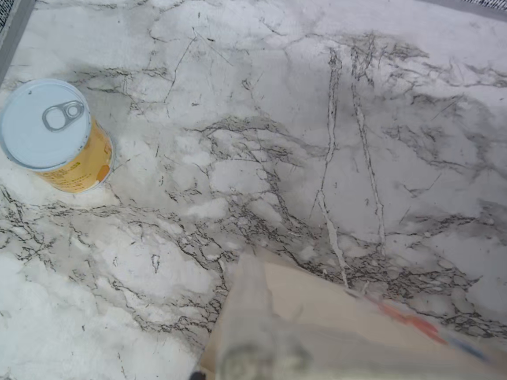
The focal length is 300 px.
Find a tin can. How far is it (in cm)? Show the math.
Pixel: (53, 136)
Edge pixels: (36, 172), (83, 96)
Span in the image = sqrt((83 - 36)^2 + (172 - 96)^2) = 89 px
Actual span: about 6.8 cm
Distance from the camera = focal length * actual span / span in the image = 300 * 6.8 / 89 = 22.9 cm
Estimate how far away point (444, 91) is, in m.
0.311
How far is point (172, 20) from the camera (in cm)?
32.0
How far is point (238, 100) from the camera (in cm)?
30.5
